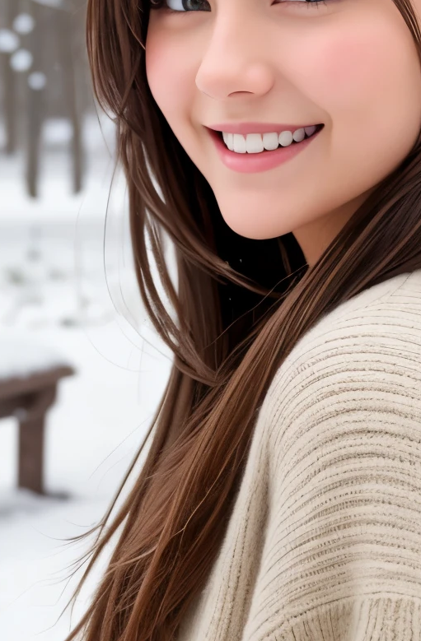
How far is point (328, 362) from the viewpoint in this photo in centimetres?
74

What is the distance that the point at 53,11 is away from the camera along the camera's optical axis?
1080 cm

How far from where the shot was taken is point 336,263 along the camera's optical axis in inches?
36.4

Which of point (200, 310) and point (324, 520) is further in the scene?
point (200, 310)

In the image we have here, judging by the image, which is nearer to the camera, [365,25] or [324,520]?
[324,520]

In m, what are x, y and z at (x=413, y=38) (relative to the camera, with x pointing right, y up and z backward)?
(0.19, 0.26, -0.91)

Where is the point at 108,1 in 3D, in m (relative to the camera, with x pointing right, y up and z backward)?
(-0.11, 0.35, -1.06)

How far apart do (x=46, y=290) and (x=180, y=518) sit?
5.42m

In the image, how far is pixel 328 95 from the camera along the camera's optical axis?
908mm

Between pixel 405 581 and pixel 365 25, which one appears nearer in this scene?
pixel 405 581

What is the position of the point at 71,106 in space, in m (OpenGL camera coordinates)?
(-1.33, 2.04, -9.46)

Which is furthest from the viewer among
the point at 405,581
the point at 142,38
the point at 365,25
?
the point at 142,38

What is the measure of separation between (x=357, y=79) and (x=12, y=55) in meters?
9.93

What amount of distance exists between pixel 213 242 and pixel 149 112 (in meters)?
0.19

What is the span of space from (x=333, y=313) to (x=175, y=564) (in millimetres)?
271

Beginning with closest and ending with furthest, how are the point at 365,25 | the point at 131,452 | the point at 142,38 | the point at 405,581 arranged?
the point at 405,581
the point at 365,25
the point at 142,38
the point at 131,452

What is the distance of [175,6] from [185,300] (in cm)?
38

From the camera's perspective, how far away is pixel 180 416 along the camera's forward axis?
3.79 feet

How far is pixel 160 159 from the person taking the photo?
1215 mm

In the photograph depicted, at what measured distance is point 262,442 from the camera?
788mm

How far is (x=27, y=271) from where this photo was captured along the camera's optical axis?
21.0ft

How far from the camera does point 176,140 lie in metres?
1.22

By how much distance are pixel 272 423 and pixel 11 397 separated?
288 centimetres
